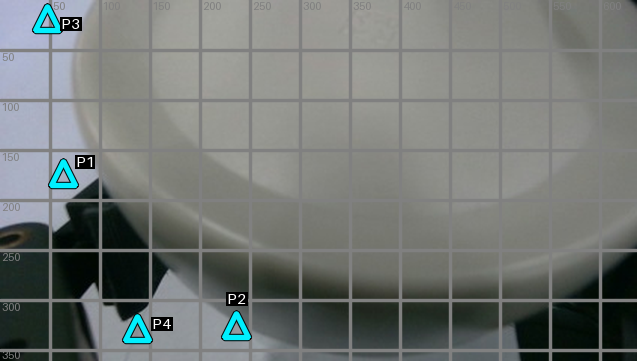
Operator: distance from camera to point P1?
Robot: 21.5cm.
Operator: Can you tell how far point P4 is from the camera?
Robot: 17.0cm.
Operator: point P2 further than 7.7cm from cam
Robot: Yes.
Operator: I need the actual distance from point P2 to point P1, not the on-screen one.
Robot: 15.6cm.
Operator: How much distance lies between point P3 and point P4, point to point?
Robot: 30.6cm.
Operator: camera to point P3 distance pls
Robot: 30.1cm.
